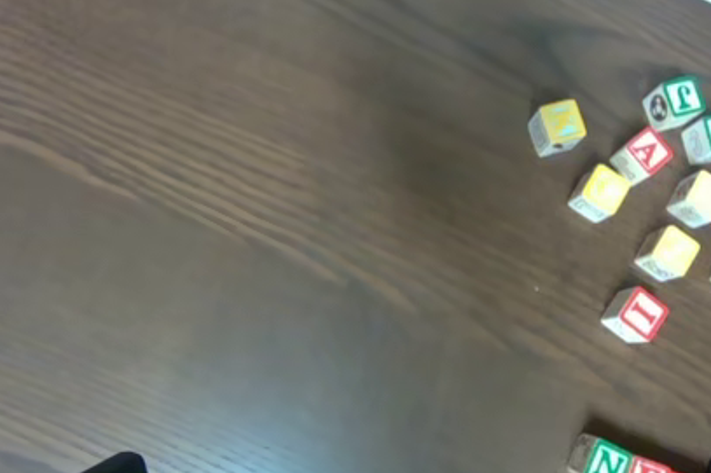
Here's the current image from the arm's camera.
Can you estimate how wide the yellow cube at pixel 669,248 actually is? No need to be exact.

4 cm

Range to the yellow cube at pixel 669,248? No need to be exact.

Looks like 42 cm.

